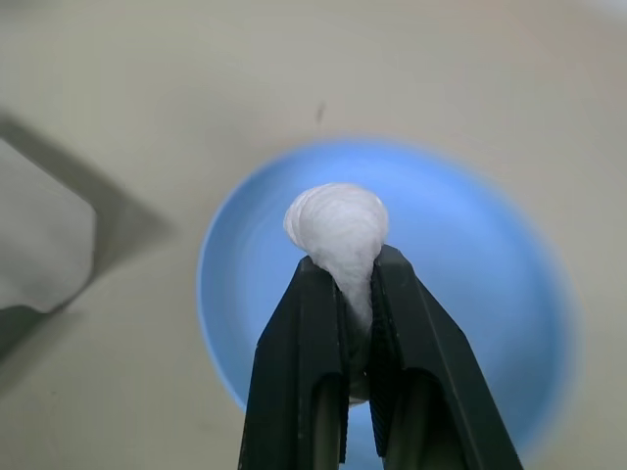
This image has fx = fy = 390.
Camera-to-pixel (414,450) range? 6.5 cm
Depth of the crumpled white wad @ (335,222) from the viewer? 8.0 cm
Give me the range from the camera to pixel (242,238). 21.8 cm
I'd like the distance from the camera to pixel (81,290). 21.1 cm
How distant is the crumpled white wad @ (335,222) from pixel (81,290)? 18.8 cm
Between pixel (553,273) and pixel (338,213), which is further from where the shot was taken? Pixel (553,273)
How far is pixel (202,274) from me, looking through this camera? 19.2 cm
